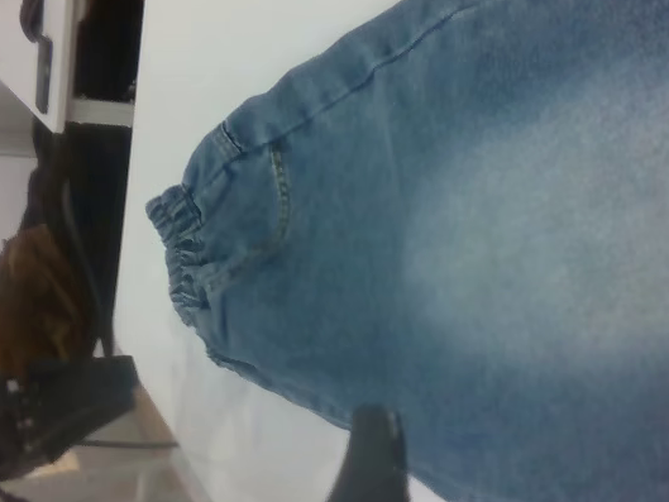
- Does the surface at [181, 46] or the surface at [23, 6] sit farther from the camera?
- The surface at [23, 6].
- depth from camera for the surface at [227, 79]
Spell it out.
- Twenty-two inches.
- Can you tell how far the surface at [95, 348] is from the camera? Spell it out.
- Seventy-seven inches.
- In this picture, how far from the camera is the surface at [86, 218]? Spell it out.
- Seventy-five inches.
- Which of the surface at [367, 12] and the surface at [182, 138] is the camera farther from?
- The surface at [182, 138].
